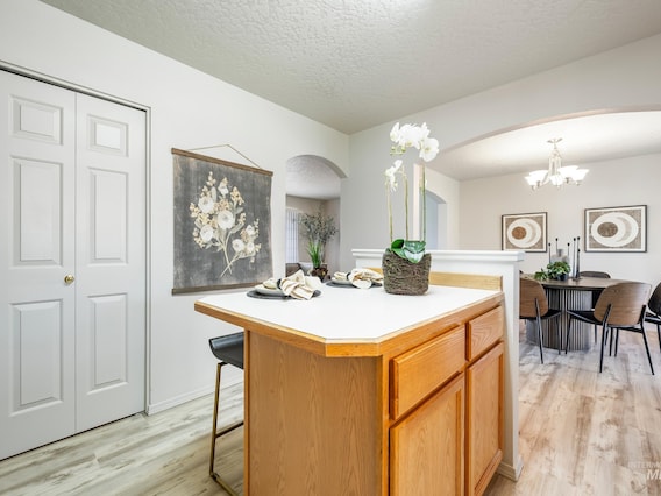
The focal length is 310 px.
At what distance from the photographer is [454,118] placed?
282 centimetres

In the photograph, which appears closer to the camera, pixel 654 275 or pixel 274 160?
pixel 274 160

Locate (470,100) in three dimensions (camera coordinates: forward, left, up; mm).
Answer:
(2727, -1213, 1279)

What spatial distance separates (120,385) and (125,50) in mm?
2121

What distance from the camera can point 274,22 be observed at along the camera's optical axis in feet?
6.01

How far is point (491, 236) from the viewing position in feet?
18.7

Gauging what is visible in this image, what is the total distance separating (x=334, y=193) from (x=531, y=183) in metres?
4.74

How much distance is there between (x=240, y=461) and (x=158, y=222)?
153 centimetres

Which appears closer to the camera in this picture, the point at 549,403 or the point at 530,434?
the point at 530,434

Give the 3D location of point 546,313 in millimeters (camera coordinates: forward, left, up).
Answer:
(3199, -2181, -664)

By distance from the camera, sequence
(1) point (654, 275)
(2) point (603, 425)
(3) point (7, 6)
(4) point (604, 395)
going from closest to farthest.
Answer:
(3) point (7, 6), (2) point (603, 425), (4) point (604, 395), (1) point (654, 275)

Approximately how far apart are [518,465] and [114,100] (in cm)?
301

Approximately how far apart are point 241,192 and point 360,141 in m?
1.65

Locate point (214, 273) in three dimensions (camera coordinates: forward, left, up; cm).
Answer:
(236, 89, -19)

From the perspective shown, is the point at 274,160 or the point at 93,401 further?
the point at 274,160

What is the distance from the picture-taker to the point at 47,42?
166 cm

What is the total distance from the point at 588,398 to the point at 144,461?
2.94 meters

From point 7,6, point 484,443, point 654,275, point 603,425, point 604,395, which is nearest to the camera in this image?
point 484,443

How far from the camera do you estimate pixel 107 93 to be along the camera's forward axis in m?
1.87

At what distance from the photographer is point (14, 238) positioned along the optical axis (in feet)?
5.23

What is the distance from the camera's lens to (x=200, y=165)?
2.28 m

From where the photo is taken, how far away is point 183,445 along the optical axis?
67.6 inches

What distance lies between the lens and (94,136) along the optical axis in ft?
6.04
